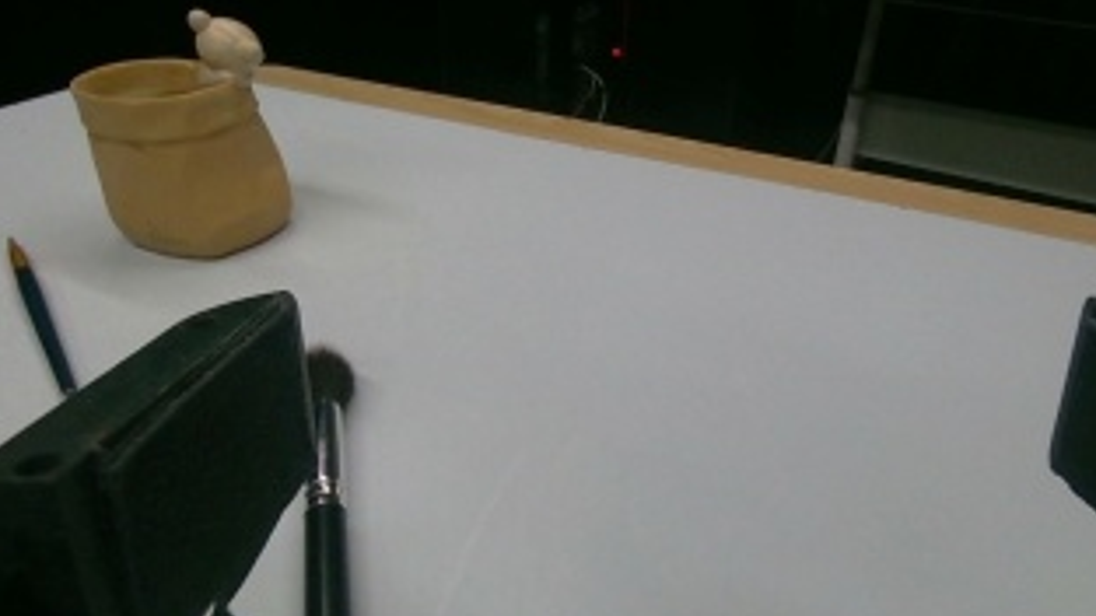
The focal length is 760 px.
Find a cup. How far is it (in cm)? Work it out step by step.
Location: (194, 183)
Edges: (99, 180), (263, 130)
Apparent size = √((263 − 99)² + (180 − 130)²) = 171 px
Real size ≈ 7.6 cm
Distance = focal length × real size / apparent size = 760 × 7.6 / 171 = 33.8 cm
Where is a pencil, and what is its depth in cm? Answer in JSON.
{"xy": [29, 288], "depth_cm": 32.8}
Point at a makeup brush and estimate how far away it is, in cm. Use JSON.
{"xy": [327, 596], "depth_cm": 19.5}
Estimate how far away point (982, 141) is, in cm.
157.6
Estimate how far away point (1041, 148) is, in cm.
153.0
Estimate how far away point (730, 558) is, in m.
0.221
